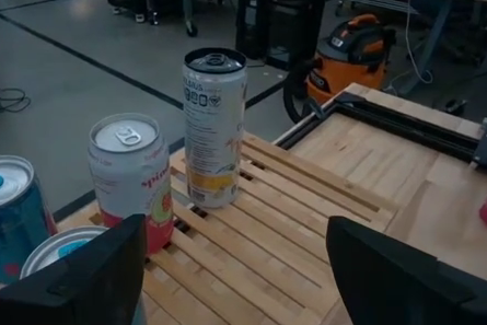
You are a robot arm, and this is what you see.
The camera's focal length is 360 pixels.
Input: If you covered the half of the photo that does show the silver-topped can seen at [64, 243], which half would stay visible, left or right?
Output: right
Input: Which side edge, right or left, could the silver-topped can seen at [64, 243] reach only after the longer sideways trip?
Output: right
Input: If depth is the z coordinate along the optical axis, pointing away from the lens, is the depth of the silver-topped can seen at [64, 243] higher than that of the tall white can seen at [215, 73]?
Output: no
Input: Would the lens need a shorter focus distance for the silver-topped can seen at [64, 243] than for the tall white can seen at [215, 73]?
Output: yes
